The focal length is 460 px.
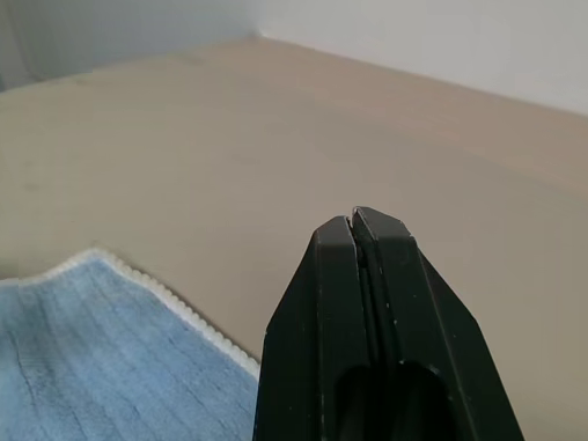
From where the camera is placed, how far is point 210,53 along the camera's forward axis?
0.830 m

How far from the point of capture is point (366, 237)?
79 millimetres

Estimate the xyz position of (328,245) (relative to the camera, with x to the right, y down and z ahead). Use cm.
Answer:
(0.6, 0.4, 7.6)

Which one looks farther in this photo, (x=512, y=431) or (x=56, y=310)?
(x=56, y=310)

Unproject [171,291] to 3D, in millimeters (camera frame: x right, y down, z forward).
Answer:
(-79, 45, 299)

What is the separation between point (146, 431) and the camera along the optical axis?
0.717 ft

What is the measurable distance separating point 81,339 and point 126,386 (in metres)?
0.047

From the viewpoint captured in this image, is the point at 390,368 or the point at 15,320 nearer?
the point at 390,368

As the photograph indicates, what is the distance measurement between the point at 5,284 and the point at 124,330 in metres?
0.100

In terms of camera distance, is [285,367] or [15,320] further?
[15,320]

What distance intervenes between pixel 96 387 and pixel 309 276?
0.211 metres

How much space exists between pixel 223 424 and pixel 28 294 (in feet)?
0.545

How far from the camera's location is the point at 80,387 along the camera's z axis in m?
0.240

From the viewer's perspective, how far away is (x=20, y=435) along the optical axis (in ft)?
0.723

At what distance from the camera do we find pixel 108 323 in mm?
276

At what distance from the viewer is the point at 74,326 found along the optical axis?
0.274 meters

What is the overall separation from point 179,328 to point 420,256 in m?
0.221

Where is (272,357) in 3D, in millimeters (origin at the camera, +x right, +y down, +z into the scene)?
(-3, 18, 62)

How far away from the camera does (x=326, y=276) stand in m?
0.070

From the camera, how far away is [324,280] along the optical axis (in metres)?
0.069
